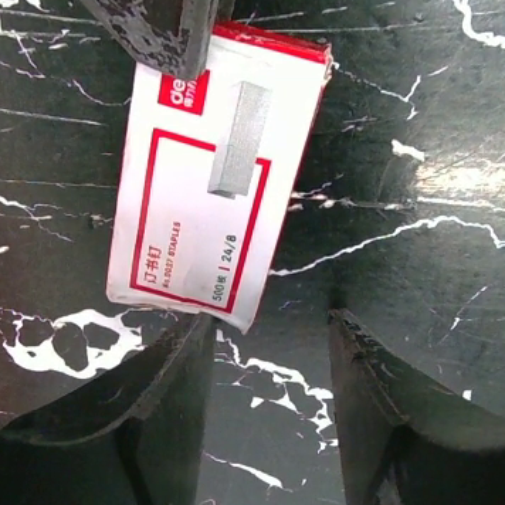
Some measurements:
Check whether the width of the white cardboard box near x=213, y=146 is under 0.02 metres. No
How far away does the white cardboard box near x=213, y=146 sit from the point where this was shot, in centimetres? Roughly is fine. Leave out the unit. 12
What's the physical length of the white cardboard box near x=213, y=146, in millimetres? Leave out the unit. 69
